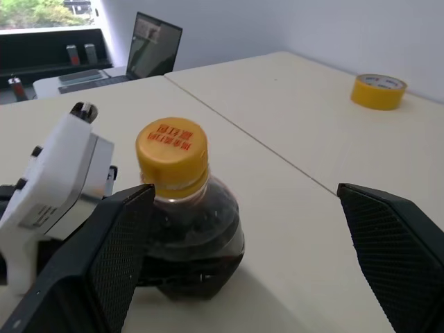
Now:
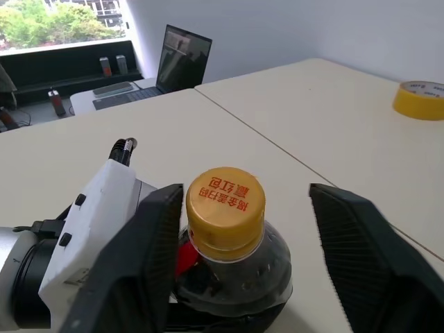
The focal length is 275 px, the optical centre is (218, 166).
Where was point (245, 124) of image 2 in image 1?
[213, 110]
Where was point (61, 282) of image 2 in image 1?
[16, 223]
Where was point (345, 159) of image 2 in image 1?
[304, 142]
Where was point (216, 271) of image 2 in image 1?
[167, 214]
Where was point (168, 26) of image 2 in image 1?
[138, 14]
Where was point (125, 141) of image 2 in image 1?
[83, 103]
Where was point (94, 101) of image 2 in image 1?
[59, 88]
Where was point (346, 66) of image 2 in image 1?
[311, 60]
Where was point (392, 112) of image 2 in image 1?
[349, 102]
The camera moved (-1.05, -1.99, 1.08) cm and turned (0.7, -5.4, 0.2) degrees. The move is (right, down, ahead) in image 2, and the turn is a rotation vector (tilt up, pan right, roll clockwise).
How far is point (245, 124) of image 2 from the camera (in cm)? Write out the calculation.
Match in image 1: (213, 110)
Lens distortion: small
Without the rotation = (213, 110) rotated by (-0.7, 5.4, -0.2) degrees = (239, 113)
Shift in y = 113 − 124 = -11 px
Pixels from centre = 113 − 166 = -53 px
Depth = (focal length × move down − pixels from centre × move ahead) / shift = (275 × (-1.99) − (-53) × 1.08) / (-11) = (-547.25 − (-57.24)) / (-11) = -490.01 / (-11) = 44.5 cm
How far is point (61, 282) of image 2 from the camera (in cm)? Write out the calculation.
Match in image 1: (16, 223)
Lens distortion: small
Without the rotation = (16, 223) rotated by (-0.7, 5.4, -0.2) degrees = (53, 224)
Shift in y = 224 − 282 = -58 px
Pixels from centre = 224 − 166 = 58 px
Depth = (focal length × move down − pixels from centre × move ahead) / shift = (275 × (-1.99) − 58 × 1.08) / (-58) = (-547.25 − 62.64) / (-58) = -609.89 / (-58) = 10.5 cm
